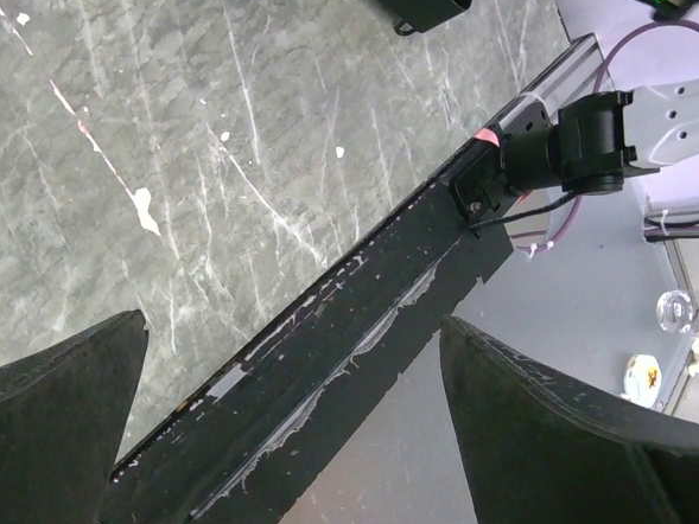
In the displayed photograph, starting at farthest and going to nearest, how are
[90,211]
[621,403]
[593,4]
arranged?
[593,4] → [90,211] → [621,403]

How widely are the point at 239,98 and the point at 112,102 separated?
0.09 meters

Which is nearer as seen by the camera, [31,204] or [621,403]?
[621,403]

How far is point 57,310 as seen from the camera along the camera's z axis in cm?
29.8

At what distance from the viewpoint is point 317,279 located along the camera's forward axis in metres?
0.42

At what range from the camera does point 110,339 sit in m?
0.12

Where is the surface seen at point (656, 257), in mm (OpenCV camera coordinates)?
(470, -6, 819)

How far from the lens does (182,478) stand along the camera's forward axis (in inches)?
13.44

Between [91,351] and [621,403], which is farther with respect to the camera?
[91,351]

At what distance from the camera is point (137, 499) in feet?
1.05

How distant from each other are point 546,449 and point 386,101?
0.43 meters

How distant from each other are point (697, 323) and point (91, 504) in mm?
971

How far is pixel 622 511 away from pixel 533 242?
1.872ft

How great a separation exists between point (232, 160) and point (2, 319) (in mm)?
184

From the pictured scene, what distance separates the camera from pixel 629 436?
6.7 centimetres

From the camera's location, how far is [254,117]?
39.0cm

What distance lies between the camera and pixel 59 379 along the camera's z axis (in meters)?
0.10

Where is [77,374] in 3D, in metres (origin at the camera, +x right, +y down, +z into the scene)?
(-0.057, 0.023, 0.102)

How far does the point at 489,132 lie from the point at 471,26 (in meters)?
0.12

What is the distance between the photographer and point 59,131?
11.91 inches

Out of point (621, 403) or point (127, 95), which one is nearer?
point (621, 403)

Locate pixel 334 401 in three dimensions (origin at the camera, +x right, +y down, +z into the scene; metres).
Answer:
(-0.013, 0.114, 0.418)

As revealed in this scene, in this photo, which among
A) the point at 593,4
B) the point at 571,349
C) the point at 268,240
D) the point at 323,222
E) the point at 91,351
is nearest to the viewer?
the point at 91,351
